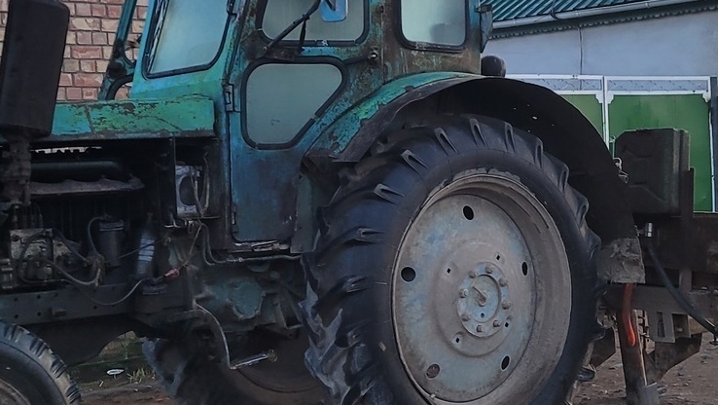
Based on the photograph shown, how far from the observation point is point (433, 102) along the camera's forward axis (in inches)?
204

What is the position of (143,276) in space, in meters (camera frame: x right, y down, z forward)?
(-0.89, 0.30, 4.82)

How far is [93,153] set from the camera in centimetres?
475

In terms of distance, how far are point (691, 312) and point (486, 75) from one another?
1535mm

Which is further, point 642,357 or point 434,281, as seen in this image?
point 642,357

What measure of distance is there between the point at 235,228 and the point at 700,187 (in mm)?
9009

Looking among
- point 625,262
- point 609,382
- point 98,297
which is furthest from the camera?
point 609,382

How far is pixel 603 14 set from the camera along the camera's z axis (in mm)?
14737

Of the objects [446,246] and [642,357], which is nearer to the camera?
[446,246]

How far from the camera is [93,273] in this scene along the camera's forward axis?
469 cm

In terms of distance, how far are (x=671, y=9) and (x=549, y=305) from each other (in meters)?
9.48

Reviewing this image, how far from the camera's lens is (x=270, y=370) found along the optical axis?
236 inches

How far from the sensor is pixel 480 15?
18.7 feet

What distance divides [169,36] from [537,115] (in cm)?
180

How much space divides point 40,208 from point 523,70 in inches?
464

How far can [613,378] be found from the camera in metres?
7.52

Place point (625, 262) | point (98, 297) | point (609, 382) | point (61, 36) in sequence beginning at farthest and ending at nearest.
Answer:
1. point (609, 382)
2. point (625, 262)
3. point (98, 297)
4. point (61, 36)

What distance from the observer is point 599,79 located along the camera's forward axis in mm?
11615

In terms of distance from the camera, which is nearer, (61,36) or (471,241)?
(61,36)

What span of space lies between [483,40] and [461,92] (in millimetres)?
507

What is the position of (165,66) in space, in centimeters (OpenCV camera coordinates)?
(-90, -63, 542)

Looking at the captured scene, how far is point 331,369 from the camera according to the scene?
4.68 m

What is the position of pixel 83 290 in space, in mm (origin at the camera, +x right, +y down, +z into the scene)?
(-1110, 353, 4701)
